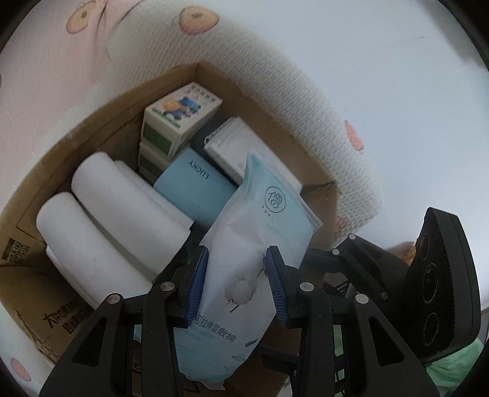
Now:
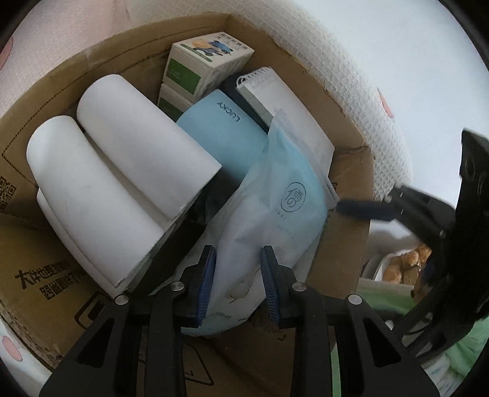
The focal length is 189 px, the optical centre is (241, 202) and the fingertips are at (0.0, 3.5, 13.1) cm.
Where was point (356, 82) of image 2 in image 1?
[322, 122]
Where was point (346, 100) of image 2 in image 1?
[312, 141]
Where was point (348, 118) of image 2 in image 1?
[313, 159]
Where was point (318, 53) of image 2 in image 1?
[284, 97]
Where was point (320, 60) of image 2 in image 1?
[285, 104]
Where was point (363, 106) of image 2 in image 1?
[329, 145]
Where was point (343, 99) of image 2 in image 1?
[308, 141]
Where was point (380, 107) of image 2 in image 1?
[347, 143]
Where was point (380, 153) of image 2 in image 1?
[348, 186]
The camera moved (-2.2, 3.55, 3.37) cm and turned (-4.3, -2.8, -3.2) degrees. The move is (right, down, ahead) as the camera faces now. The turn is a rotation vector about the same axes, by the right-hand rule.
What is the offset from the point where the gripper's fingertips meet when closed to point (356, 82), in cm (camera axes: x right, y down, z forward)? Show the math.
In image 1: (322, 122)
Lens distortion: too large to triangulate
Depth by eye ≈ 16.3 cm
Right of the camera ≈ 14.0 cm
Down from the camera ≈ -14.8 cm
From the fingertips = (right, down, depth) - fingertips = (14.0, -14.8, 16.3) - (0.0, 3.5, 13.1) = (14.0, -18.3, 3.2) cm
Between the fingers? no
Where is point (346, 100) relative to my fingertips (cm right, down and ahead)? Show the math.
In image 1: (312, 141)
Lens distortion: too large to triangulate
Depth by eye ≈ 18.0 cm
Right of the camera ≈ 12.9 cm
Down from the camera ≈ -12.6 cm
From the fingertips = (right, down, depth) - fingertips = (12.9, -12.6, 18.0) - (0.0, 3.5, 13.1) = (12.9, -16.1, 4.9) cm
Between the fingers? no
